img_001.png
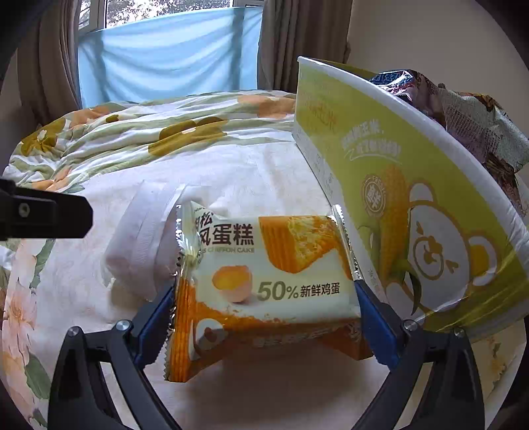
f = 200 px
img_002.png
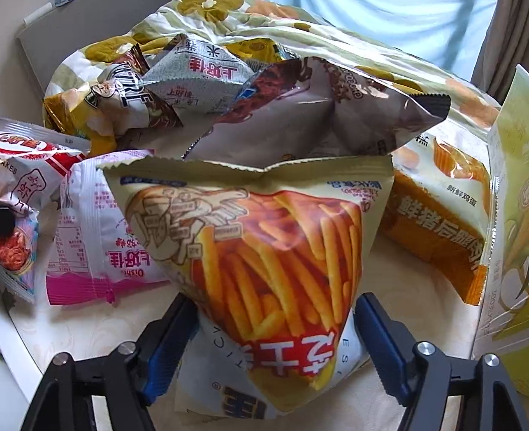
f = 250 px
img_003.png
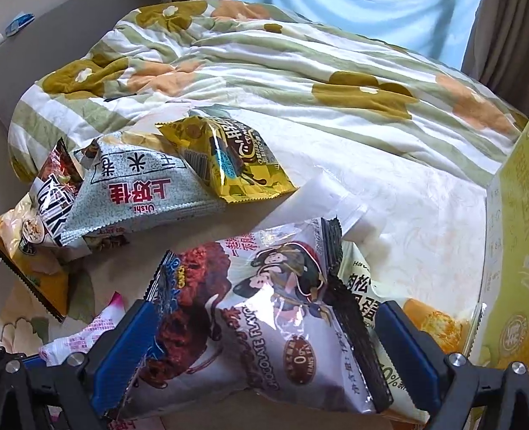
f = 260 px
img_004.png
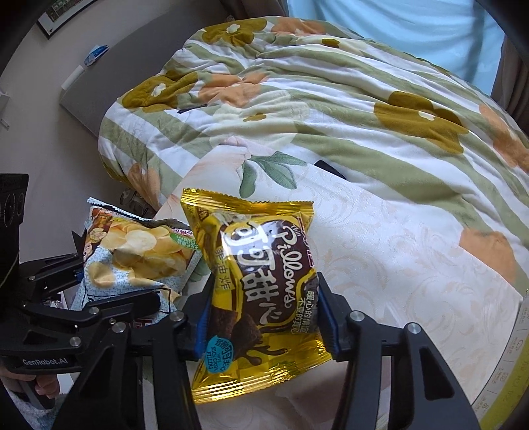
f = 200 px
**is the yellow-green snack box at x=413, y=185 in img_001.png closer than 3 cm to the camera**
No.

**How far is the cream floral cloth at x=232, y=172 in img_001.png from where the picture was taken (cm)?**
21.5 cm.

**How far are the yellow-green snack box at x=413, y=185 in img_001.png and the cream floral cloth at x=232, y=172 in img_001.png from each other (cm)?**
17.8 cm.

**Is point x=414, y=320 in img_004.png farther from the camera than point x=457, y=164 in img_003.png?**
No.

